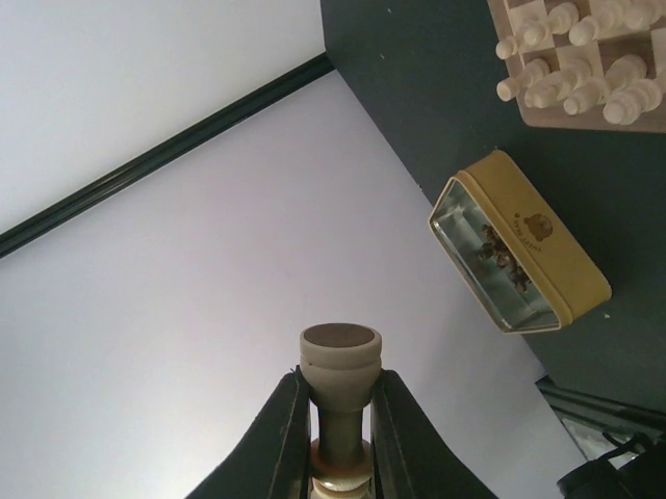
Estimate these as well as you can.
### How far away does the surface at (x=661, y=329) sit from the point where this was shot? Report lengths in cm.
33.8

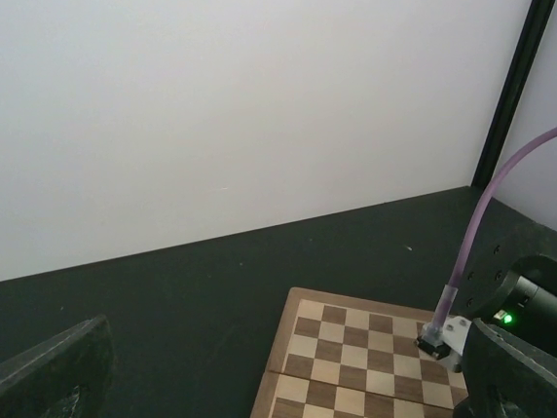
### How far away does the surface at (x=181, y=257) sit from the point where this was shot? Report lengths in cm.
63.4

